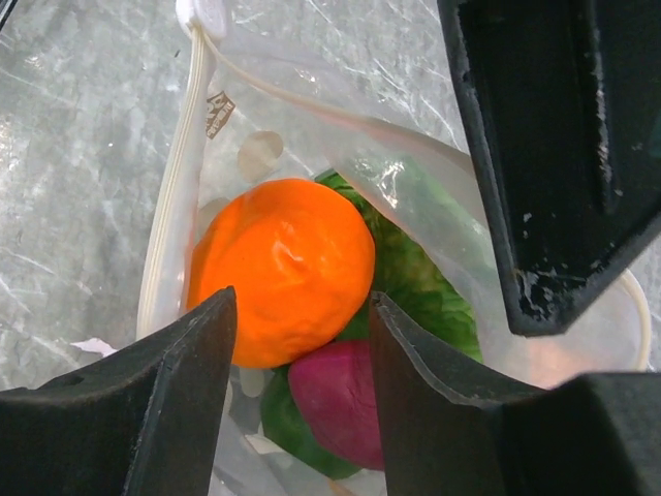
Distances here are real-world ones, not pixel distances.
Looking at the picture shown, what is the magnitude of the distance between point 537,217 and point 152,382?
0.284 feet

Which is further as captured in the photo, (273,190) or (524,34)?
(273,190)

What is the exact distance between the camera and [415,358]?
0.089m

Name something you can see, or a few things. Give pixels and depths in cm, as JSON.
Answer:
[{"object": "orange ball", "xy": [284, 258], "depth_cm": 17.0}]

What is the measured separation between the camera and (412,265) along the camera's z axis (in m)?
0.201

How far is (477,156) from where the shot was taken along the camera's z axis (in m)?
0.099

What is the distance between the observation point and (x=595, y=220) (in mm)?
98

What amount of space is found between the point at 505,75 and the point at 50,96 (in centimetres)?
28.4

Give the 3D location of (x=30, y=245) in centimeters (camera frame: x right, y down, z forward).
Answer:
(-17.4, -0.2, 25.2)

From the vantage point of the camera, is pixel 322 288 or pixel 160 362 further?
pixel 322 288

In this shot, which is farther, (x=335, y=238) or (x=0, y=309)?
(x=0, y=309)

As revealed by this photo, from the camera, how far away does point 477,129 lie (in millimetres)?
95

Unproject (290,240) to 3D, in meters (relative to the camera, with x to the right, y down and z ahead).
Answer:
(-0.015, -0.003, 0.172)

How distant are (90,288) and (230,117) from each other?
5.94 inches

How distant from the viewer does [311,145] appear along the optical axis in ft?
1.131

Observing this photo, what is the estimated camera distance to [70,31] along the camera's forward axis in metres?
0.284

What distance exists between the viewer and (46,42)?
277mm

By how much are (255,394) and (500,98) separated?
0.811 feet
